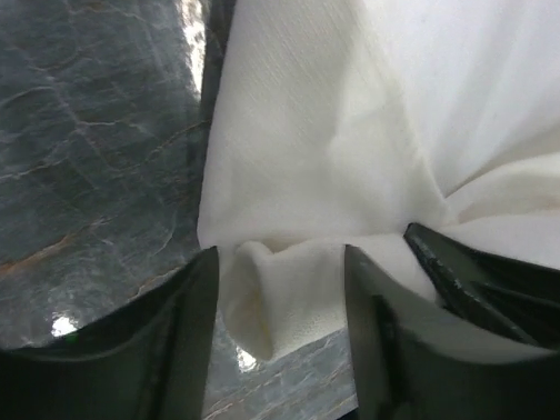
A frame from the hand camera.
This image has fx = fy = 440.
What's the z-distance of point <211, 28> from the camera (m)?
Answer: 0.126 m.
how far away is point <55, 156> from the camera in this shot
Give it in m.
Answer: 0.123 m.
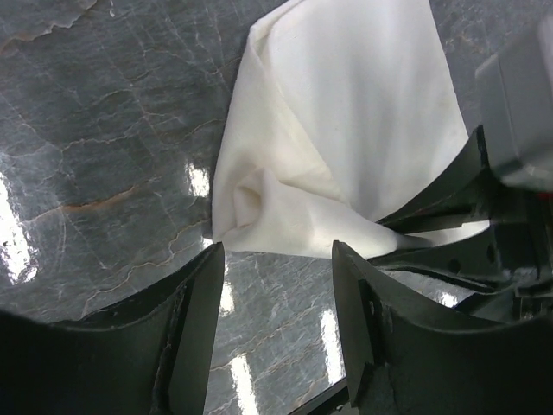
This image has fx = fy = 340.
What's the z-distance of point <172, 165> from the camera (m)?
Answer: 0.177 m.
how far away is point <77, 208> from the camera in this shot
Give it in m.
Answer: 0.157 m.
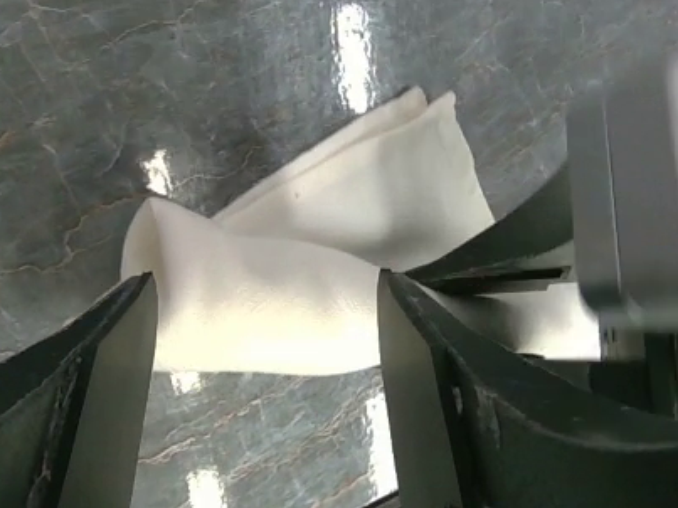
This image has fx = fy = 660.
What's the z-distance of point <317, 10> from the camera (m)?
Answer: 0.226 m.
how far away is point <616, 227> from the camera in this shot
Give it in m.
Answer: 0.108 m.
